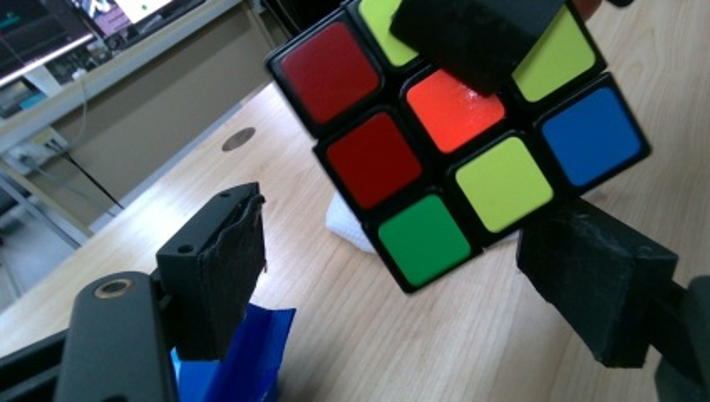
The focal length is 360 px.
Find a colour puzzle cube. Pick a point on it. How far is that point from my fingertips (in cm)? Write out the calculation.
Where the fingertips would meet: at (386, 207), depth ≈ 11.2 cm
Colour puzzle cube: at (452, 163), depth ≈ 8.5 cm
Forward = object depth - fingertip depth = 8.5 - 11.2 = -2.7 cm
Right of the fingertips ≈ 1.3 cm
Down from the fingertips ≈ -1.1 cm
Straight-line distance = √(forward² + right² + down²) = √((-2.7)² + 1.3² + (-1.1)²) = 3.2 cm
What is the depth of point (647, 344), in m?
0.067
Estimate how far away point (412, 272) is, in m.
0.090
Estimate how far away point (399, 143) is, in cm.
8.4
